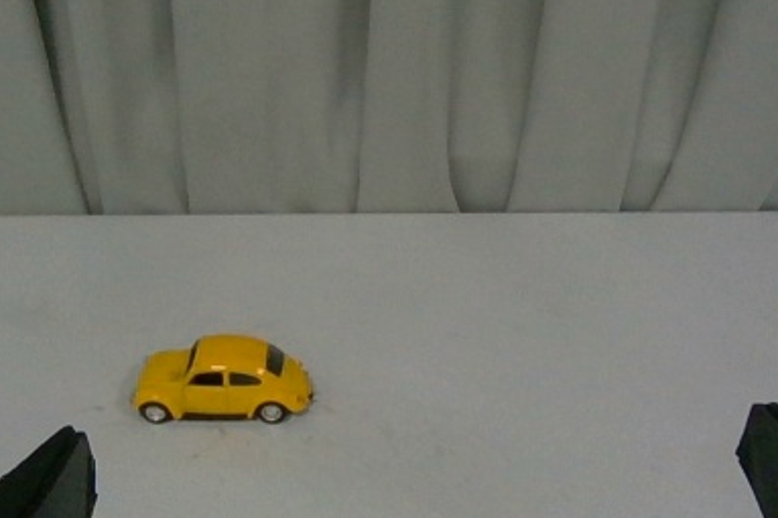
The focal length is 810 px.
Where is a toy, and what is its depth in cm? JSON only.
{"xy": [228, 374], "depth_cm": 44.7}
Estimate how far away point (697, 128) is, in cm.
62.2
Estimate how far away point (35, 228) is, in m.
0.68
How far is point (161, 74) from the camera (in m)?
0.61
